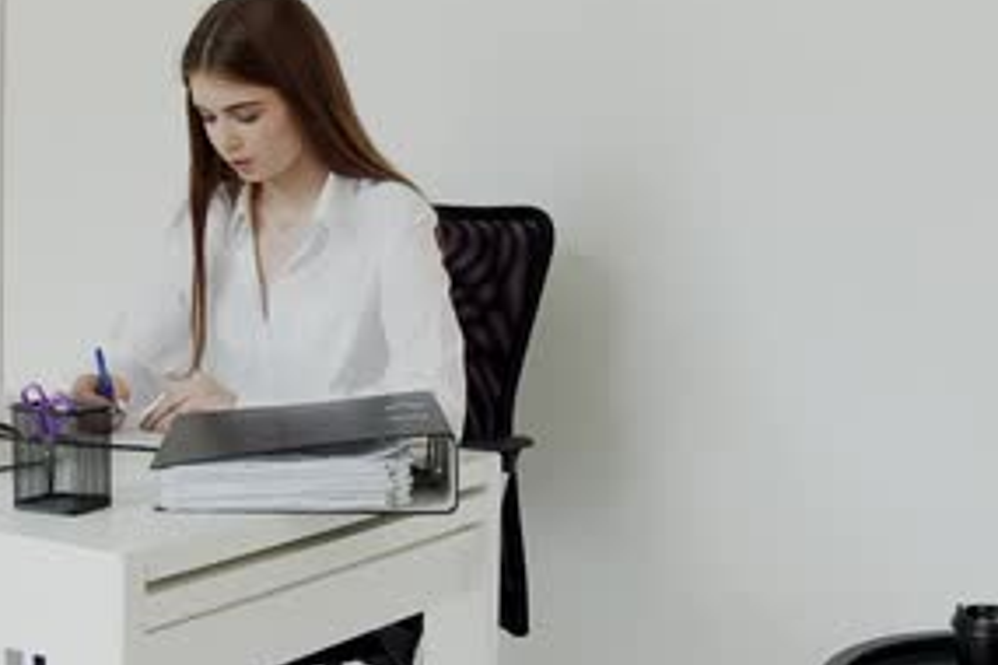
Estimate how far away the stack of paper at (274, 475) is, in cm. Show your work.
Endpoints: (155, 502), (413, 474)
Real size: about 23.6 cm
Size in the image = sqrt((413 - 155)^2 + (502 - 474)^2) = 260 px
Focal length: about 1610 px
Depth = focal length * real size / size in the image = 1610 * 23.6 / 260 = 146.1 cm
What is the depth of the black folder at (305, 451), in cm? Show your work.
Endpoints: (155, 451), (458, 451)
Real size: about 28.9 cm
Size in the image = 458 - 155 = 303 px
Depth = focal length * real size / size in the image = 1610 * 28.9 / 303 = 153.6 cm
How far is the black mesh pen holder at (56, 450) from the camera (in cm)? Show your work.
Endpoints: (62, 395), (62, 514)
Real size: about 11.0 cm
Size in the image = 514 - 395 = 119 px
Depth = focal length * real size / size in the image = 1610 * 11.0 / 119 = 148.8 cm
